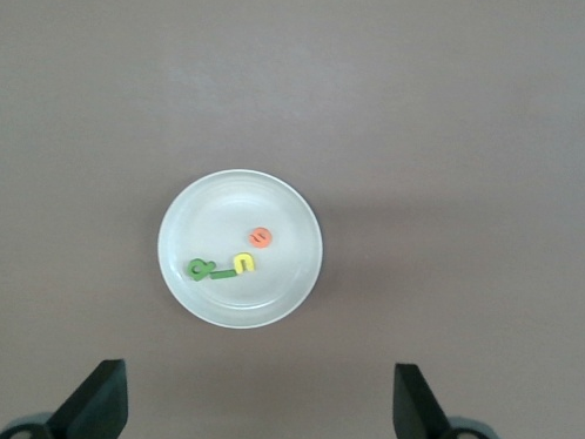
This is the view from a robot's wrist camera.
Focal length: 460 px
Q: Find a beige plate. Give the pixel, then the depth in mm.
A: <233, 196>, 563 millimetres
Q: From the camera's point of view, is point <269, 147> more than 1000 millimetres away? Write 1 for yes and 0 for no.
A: 0
